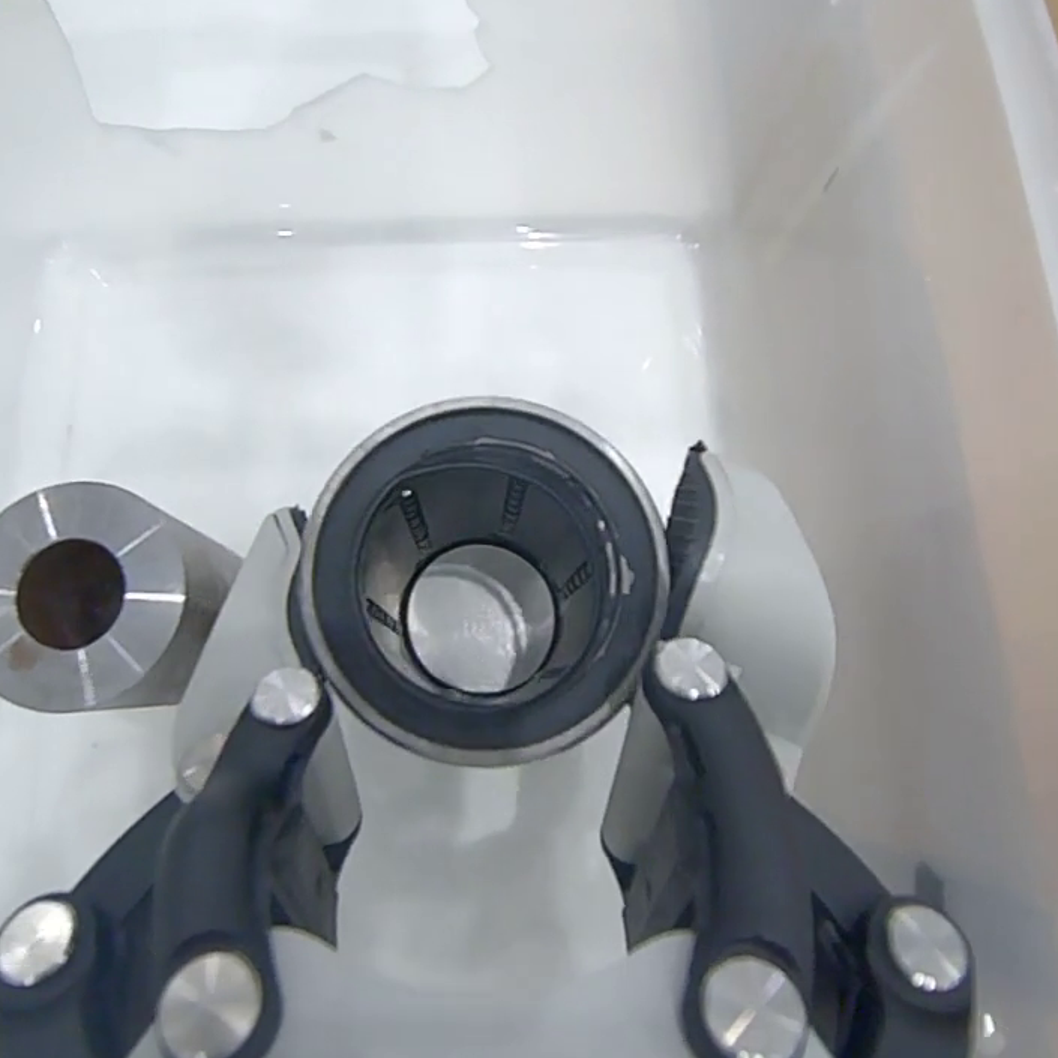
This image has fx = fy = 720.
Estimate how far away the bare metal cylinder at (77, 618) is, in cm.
11.2
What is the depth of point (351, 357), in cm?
18.1
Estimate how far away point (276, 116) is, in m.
0.15
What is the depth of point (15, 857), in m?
0.15
